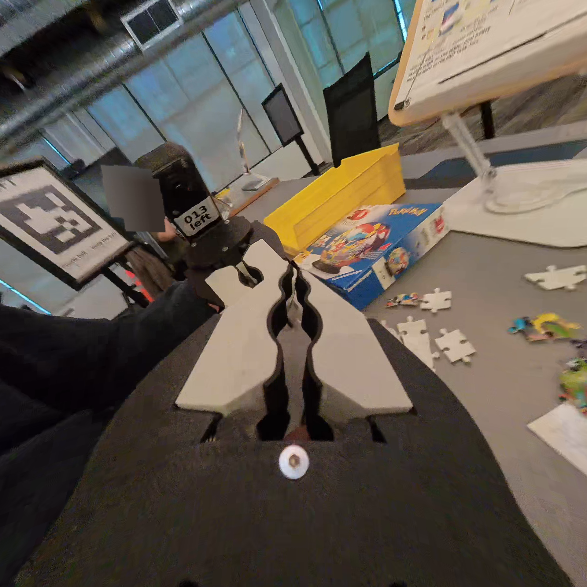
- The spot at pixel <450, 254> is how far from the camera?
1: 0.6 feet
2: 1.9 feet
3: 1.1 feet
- 3: 1.1 feet
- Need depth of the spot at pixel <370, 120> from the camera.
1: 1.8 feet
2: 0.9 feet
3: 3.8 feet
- 3: 3.8 feet
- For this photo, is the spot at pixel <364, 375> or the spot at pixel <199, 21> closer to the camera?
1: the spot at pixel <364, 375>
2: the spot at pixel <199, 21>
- 1: the spot at pixel <364, 375>
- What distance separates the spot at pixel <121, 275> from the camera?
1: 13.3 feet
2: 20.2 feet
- 1: 13.3 feet
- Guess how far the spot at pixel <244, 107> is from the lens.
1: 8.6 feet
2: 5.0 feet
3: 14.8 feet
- 3: 14.8 feet
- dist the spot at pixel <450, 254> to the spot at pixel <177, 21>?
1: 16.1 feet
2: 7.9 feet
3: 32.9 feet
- 1: 16.1 feet
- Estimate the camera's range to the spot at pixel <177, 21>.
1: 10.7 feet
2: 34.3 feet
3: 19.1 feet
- 1: 10.7 feet
